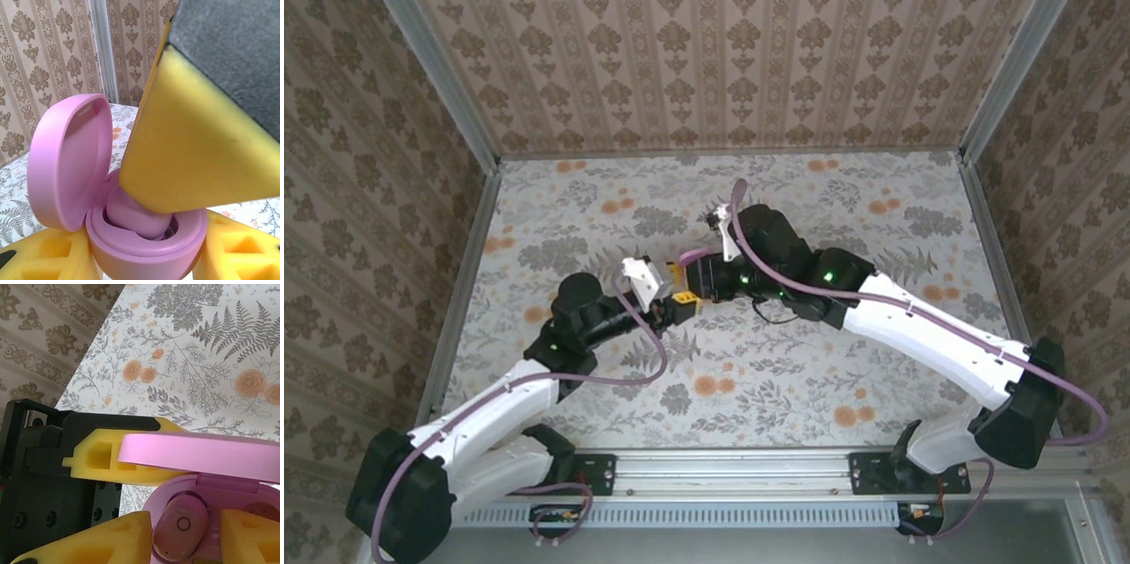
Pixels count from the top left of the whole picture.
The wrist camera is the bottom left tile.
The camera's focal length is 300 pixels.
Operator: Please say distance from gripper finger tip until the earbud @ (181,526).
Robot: From the end effector fingertips to the earbud @ (181,526) it is 0.6 centimeters.
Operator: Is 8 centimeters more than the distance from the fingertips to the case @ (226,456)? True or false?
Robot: True.
